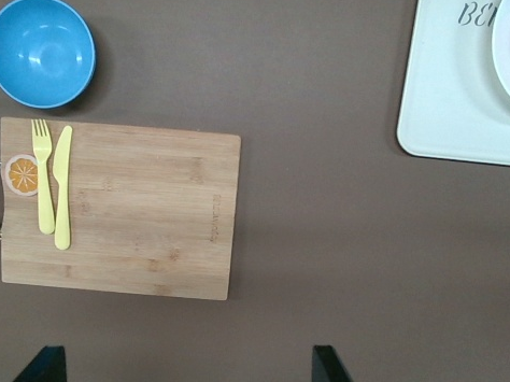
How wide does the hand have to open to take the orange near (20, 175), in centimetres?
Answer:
approximately 4.6 cm
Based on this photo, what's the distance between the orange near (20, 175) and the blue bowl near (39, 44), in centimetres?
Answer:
approximately 17.8 cm
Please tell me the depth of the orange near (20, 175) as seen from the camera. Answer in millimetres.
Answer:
approximately 574 mm
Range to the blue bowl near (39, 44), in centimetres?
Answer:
approximately 54.6 cm
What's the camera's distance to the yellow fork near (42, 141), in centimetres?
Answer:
approximately 56.4 cm
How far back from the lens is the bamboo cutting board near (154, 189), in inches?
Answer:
approximately 22.7 in
